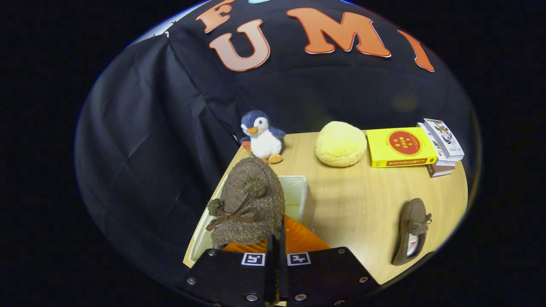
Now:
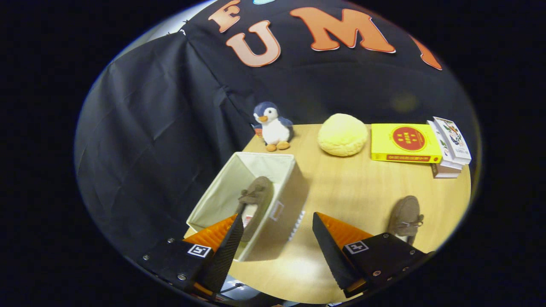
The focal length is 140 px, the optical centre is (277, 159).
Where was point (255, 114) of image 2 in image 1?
[243, 125]
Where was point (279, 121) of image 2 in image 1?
[270, 133]
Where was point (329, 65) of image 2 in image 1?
[321, 70]
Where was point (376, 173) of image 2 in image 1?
[379, 181]
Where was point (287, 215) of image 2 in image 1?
hidden
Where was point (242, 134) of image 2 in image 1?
[225, 147]
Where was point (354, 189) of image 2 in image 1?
[361, 200]
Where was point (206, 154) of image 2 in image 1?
[187, 169]
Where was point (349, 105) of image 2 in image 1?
[342, 112]
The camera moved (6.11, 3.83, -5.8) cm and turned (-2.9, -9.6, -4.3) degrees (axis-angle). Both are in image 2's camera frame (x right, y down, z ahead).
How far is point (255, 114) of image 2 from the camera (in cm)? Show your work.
Match in image 1: (243, 125)
Lens distortion: too large to triangulate
Estimated depth ≈ 54.5 cm
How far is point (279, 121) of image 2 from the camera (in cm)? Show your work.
Match in image 1: (270, 133)
Lens distortion: too large to triangulate
Estimated depth ≈ 56.1 cm
